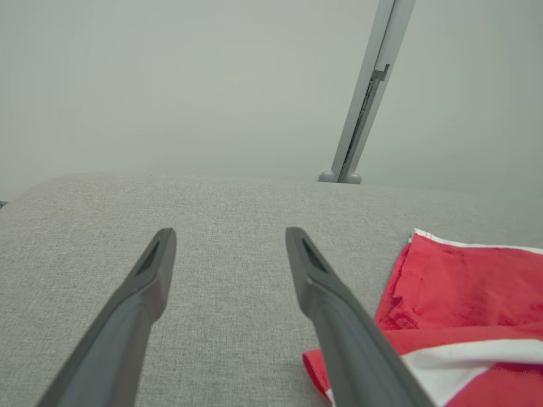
How much further away from here is pixel x=227, y=318 than pixel x=318, y=317? 12.3 cm
what depth is pixel x=318, y=63 at 63.4 cm
Pixel x=298, y=234 nearer to the lens than pixel x=133, y=353? no
Find how much deeper pixel x=478, y=176 is than pixel x=117, y=244 in this image. 58.0 cm
